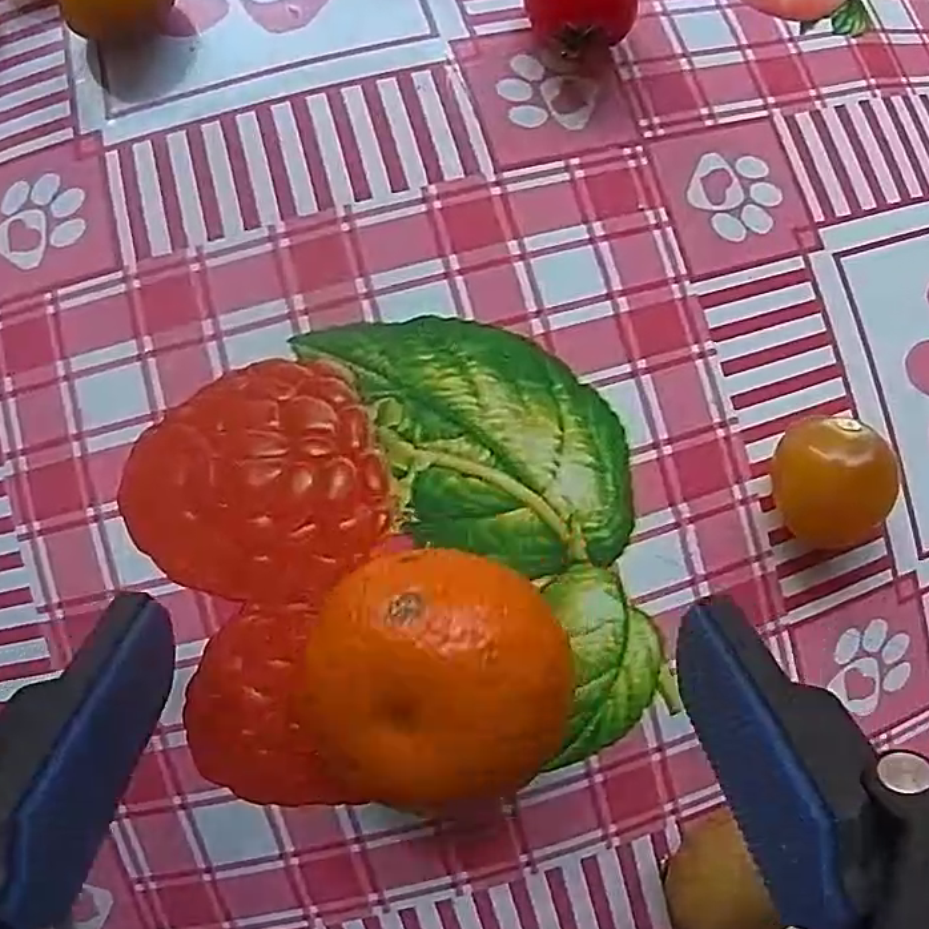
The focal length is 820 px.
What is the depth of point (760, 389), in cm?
14.3
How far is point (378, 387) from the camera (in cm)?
14.0
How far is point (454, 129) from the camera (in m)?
0.148
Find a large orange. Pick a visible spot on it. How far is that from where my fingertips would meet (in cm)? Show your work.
Where the fingertips would meet: pixel (417, 599), depth ~ 13.1 cm
Large orange: pixel (438, 670), depth ~ 10.8 cm
Forward = object depth - fingertip depth = 10.8 - 13.1 = -2.3 cm
Right of the fingertips ~ 0.3 cm
Down from the fingertips ~ 0.4 cm
Total distance = sqrt(forward**2 + right**2 + down**2) = sqrt((-2.3)**2 + 0.3**2 + 0.4**2) = 2.4 cm
